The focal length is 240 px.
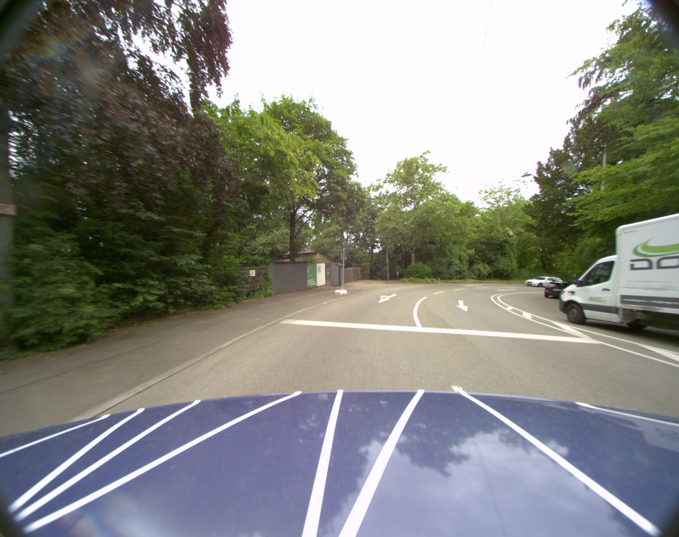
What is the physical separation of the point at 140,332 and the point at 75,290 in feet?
6.02

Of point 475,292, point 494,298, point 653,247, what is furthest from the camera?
point 475,292

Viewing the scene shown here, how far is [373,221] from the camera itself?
36558 mm

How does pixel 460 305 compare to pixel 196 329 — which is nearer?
pixel 196 329

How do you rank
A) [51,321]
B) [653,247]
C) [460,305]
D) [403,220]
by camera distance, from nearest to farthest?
[51,321] → [653,247] → [460,305] → [403,220]

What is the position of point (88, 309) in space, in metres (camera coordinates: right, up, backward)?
(-4.87, -0.74, -4.60)

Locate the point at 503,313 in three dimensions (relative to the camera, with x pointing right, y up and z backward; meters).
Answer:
(7.65, -1.99, -11.20)

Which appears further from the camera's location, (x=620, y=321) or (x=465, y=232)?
(x=465, y=232)

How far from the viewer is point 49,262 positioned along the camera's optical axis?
4336mm

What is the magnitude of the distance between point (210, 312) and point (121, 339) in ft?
10.3

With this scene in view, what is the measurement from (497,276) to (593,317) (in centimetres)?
3638

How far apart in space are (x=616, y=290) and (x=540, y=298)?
17420mm

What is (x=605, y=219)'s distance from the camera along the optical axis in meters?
9.43

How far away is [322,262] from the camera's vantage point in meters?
23.7

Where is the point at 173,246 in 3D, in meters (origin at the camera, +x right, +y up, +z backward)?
(-5.12, 0.77, -7.30)

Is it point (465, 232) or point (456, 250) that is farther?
point (456, 250)

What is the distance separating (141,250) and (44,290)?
1.88 metres

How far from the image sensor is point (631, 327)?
6.27 metres

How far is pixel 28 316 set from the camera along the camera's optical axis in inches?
155

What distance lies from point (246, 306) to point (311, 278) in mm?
8426

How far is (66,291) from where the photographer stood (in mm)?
4354

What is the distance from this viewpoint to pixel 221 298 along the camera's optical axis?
954 cm

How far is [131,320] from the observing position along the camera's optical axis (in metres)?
6.25
